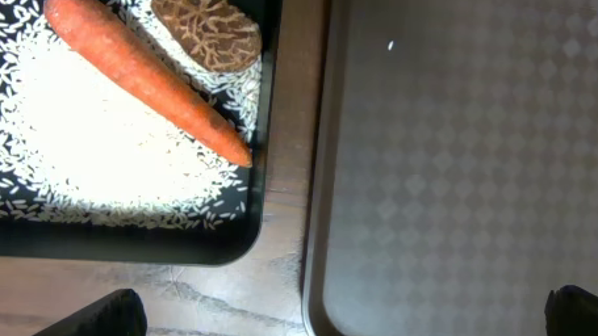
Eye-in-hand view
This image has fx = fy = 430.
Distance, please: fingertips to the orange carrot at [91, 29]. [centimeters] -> Approximately 20.9 cm
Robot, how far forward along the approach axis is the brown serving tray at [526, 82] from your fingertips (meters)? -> Approximately 0.222 m
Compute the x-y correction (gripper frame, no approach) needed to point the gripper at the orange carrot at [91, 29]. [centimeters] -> 13.3 cm to the left and 3.6 cm up
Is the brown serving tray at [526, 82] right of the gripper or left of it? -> Right
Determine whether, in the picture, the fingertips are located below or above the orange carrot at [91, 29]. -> Below
